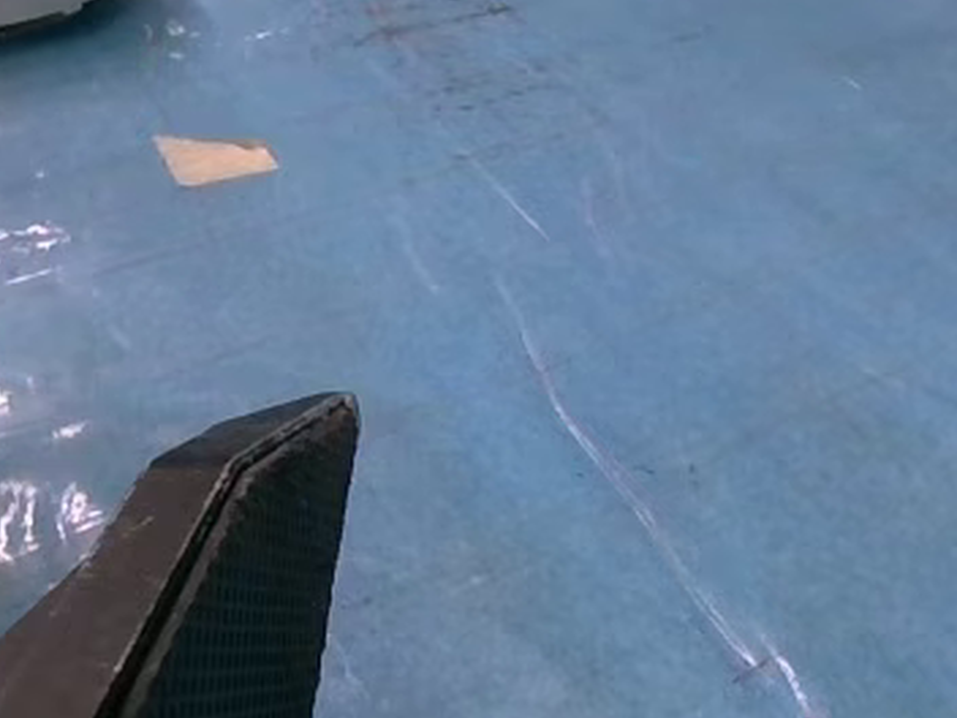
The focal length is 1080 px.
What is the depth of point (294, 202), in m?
0.282
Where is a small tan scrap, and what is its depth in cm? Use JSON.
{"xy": [213, 159], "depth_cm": 29.7}
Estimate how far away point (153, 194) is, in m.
0.282
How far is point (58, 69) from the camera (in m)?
0.334
